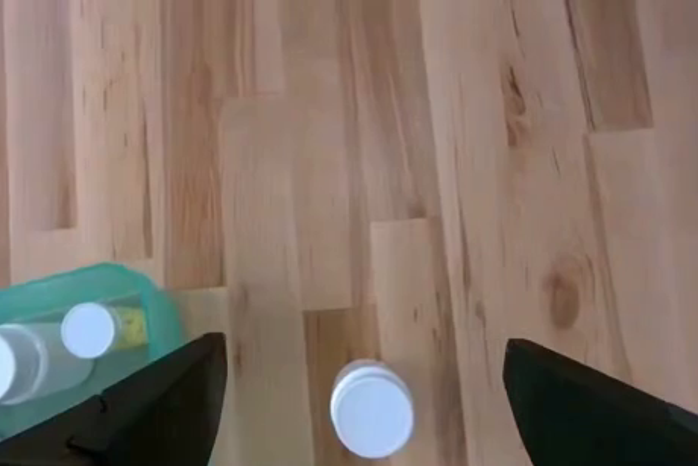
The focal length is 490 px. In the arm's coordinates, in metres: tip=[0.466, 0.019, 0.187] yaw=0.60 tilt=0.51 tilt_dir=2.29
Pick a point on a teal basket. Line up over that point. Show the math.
Teal basket: at (22, 311)
Where the gripper would land: (367, 358)
Offset right in the picture ≈ -0.170 m
Offset up in the picture ≈ 0.023 m
Picture right, in the arm's axes = (cos(yaw), sin(yaw)) = (cos(0.60), sin(0.60)) = (0.825, 0.565)
Picture up, in the arm's axes = (-sin(yaw), cos(yaw)) = (-0.565, 0.825)
Move = offset right * picture right + offset up * picture up = -0.170 * (0.825, 0.565) + 0.023 * (-0.565, 0.825) = (-0.153, -0.077) m
Target = tip + move = (0.466, 0.019) + (-0.153, -0.077) = (0.313, -0.058) m
Distance to move = sqrt((-0.153)^2 + (-0.077)^2) = 0.171 m
Already lined up (within 0.02 m)? 0.171 >= 0.02, so no
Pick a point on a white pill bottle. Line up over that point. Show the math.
White pill bottle: at (372, 410)
Where the gripper would land: (367, 358)
Offset right in the picture ≈ 0.001 m
Offset up in the picture ≈ -0.023 m
Picture right, in the arm's axes = (cos(yaw), sin(yaw)) = (cos(0.60), sin(0.60)) = (0.825, 0.565)
Picture up, in the arm's axes = (-sin(yaw), cos(yaw)) = (-0.565, 0.825)
Move = offset right * picture right + offset up * picture up = 0.001 * (0.825, 0.565) + (-0.023) * (-0.565, 0.825) = (0.014, -0.018) m
Target = tip + move = (0.466, 0.019) + (0.014, -0.018) = (0.480, 0.001) m
Distance to move = sqrt(0.014^2 + (-0.018)^2) = 0.023 m
Already lined up (within 0.02 m)? 0.023 >= 0.02, so no
